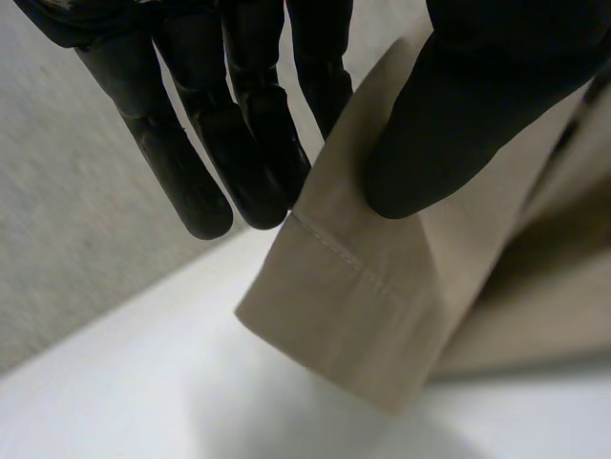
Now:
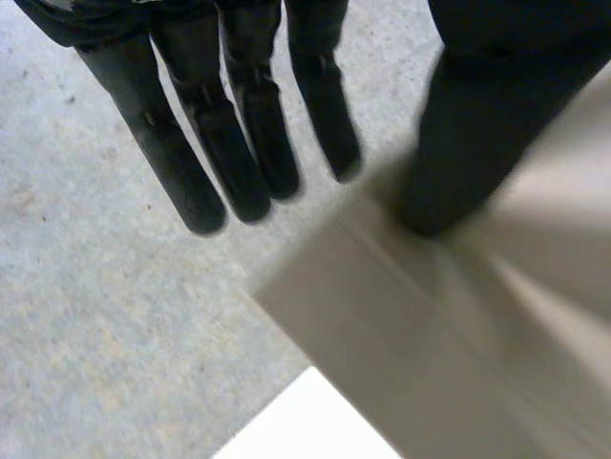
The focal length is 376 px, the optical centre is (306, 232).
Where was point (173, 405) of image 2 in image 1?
[53, 273]
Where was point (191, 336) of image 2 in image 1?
[80, 211]
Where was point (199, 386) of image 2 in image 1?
[82, 260]
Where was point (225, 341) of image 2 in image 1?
[115, 222]
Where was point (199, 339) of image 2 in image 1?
[87, 216]
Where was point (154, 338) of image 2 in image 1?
[38, 206]
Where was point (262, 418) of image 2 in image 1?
[142, 296]
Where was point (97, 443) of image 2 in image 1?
out of view
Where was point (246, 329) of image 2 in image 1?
[139, 214]
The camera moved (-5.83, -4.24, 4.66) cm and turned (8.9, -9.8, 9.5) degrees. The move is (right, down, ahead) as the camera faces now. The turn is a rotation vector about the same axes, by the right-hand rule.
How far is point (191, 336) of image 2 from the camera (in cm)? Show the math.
Match in image 1: (80, 211)
Lens distortion: small
Corrected for the turn = (80, 211) rotated by (-8.9, 9.8, -9.5) degrees = (162, 299)
Disparity in y = 299 - 336 = -37 px
Pixels from centre = 299 - 232 = 67 px
Depth = (focal length * move down - pixels from centre * move ahead) / disparity = (376 * (-4.24) - 67 * 4.66) / (-37) = (-1594.24 - 312.22) / (-37) = -1906.46 / (-37) = 51.5 cm
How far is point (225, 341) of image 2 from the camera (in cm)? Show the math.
Match in image 1: (115, 222)
Lens distortion: small
Corrected for the turn = (115, 222) rotated by (-8.9, 9.8, -9.5) degrees = (194, 304)
Disparity in y = 304 - 341 = -37 px
Pixels from centre = 304 - 232 = 72 px
Depth = (focal length * move down - pixels from centre * move ahead) / disparity = (376 * (-4.24) - 72 * 4.66) / (-37) = (-1594.24 - 335.52) / (-37) = -1929.76 / (-37) = 52.2 cm
